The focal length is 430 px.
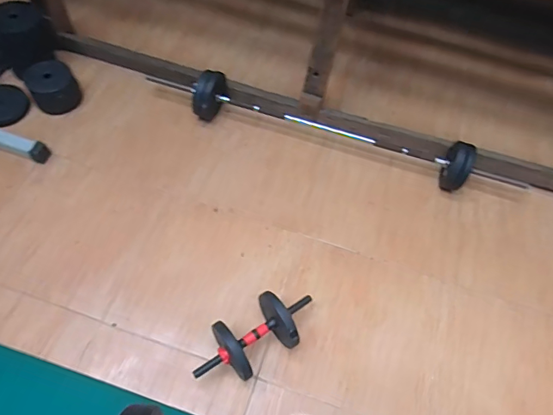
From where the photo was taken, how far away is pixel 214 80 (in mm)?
1568

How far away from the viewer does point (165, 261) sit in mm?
1398

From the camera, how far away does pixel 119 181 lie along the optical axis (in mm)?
1540

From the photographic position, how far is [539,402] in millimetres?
1259

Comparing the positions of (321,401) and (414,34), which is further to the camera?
(414,34)

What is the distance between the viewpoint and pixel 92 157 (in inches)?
62.35

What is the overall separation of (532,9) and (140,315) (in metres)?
2.20

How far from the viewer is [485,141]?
178.6 centimetres

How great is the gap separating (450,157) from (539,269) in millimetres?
481

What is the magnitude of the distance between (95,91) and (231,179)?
666mm

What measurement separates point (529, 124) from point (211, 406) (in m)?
1.71

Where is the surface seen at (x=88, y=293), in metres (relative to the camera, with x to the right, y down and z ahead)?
(-0.578, 0.264, 1.324)

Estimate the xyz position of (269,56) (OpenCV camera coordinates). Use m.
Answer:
(-0.029, -0.640, 1.845)

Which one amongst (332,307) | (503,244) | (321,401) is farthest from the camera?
(503,244)

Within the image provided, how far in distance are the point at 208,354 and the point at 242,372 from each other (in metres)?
0.15

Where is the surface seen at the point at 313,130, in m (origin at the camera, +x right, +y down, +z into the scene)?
(0.144, -0.296, 1.677)

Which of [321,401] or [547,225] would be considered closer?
[321,401]

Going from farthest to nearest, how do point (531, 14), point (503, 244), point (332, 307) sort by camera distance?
point (531, 14) → point (503, 244) → point (332, 307)

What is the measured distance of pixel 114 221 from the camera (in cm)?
146.2

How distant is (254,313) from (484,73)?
65.54 inches

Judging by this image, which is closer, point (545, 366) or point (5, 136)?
point (545, 366)

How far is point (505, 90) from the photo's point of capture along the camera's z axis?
204.0 centimetres

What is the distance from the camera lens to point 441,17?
223.1cm
